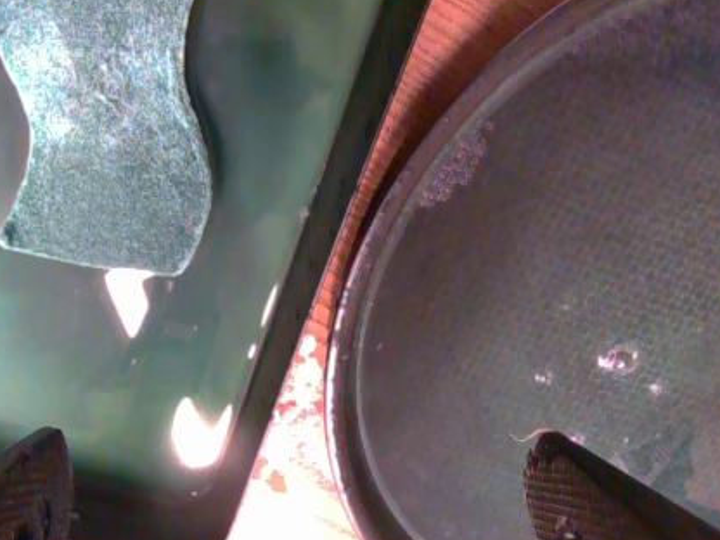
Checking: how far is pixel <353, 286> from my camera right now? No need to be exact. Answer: Roughly 23 cm.
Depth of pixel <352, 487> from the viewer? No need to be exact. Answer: Roughly 26 cm.
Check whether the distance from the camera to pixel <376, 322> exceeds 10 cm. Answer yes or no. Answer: Yes.
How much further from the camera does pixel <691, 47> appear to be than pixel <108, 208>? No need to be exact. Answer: Roughly 5 cm.
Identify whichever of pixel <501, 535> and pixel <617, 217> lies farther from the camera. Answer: Pixel <501, 535>.
